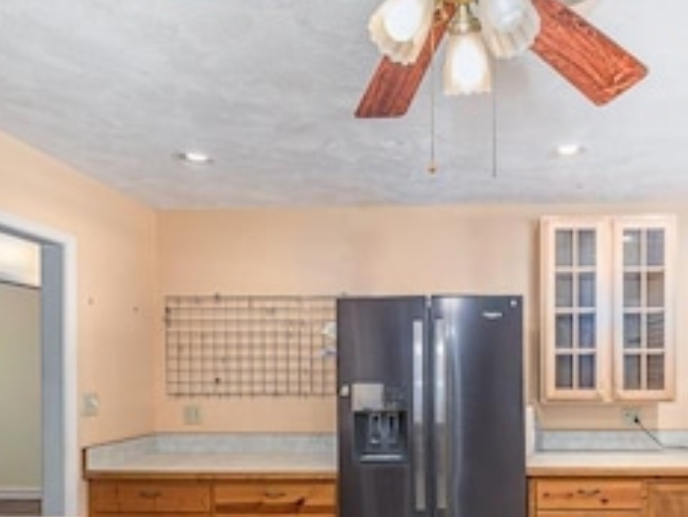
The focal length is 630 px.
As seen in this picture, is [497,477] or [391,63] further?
[497,477]

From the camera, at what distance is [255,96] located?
245cm

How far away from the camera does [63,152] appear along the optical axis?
3.18 meters

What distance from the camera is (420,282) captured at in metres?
3.75

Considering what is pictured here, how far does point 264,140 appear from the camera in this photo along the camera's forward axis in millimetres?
2878

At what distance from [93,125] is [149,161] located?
0.42 metres

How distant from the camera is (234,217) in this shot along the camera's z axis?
405cm

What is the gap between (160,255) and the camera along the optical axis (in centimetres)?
412

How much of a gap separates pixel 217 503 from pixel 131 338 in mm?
1134

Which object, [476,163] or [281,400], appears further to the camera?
[281,400]

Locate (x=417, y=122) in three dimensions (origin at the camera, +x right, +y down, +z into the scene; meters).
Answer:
(0.33, -0.51, 2.62)

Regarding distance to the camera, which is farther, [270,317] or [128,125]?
[270,317]

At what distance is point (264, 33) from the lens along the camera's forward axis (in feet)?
6.66

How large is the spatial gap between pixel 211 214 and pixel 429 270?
136 cm

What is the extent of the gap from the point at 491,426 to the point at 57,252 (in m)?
2.22

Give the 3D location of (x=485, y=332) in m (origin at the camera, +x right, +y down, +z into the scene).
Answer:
(0.69, 0.36, 2.88)

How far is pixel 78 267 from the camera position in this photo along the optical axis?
340 centimetres

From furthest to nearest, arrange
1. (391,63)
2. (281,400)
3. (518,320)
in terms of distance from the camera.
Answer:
1. (281,400)
2. (518,320)
3. (391,63)

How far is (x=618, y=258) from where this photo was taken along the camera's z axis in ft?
10.8

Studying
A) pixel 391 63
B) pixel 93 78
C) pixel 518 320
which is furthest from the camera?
pixel 518 320

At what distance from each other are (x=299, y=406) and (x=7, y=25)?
7.71ft

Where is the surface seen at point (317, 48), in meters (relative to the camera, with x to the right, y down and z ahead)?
(-0.04, -0.61, 2.09)

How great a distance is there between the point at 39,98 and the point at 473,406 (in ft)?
6.80
